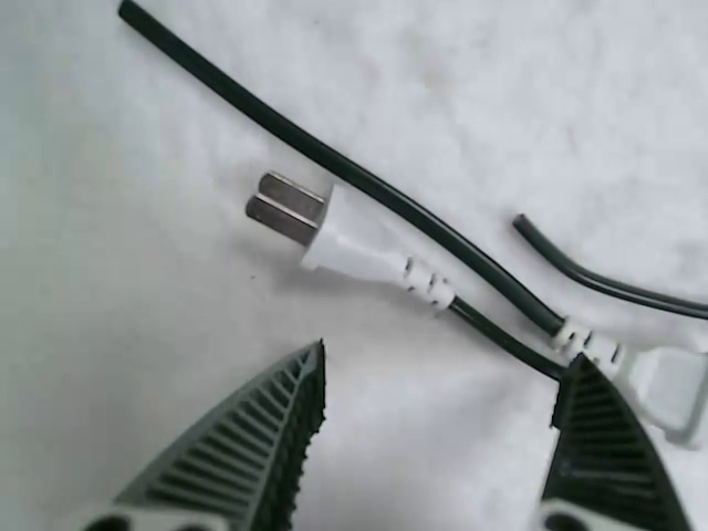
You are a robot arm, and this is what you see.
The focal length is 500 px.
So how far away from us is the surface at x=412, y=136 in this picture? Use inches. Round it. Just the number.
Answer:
5
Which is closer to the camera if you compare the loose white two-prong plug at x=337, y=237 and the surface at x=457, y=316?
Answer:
loose white two-prong plug at x=337, y=237
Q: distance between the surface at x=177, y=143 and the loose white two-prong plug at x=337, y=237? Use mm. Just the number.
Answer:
52
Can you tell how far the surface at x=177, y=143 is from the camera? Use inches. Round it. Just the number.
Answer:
5
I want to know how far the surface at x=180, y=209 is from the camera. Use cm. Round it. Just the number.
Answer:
13
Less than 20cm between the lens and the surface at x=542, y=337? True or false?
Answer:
True.
